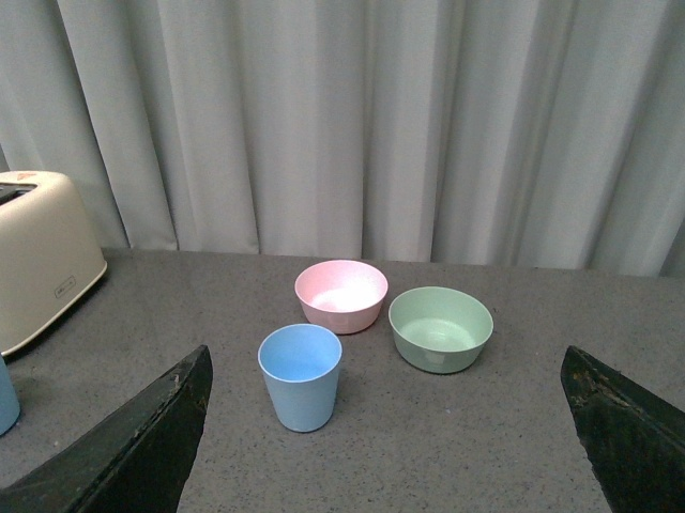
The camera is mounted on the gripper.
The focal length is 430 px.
The green bowl at pixel (441, 325) measures 112 millimeters across.
